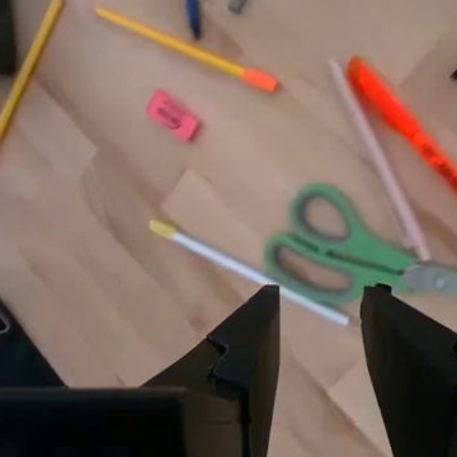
In the camera view, is neither 'the gripper is left of the green-handled scissors' nor 'the green-handled scissors is right of the gripper' false? yes
Looking through the camera, which side of the pink eraser does the green-handled scissors sit on, left or right? right
If the photo is revealed on screen with a downward wipe, which of the pink eraser or the green-handled scissors shows up first? the pink eraser
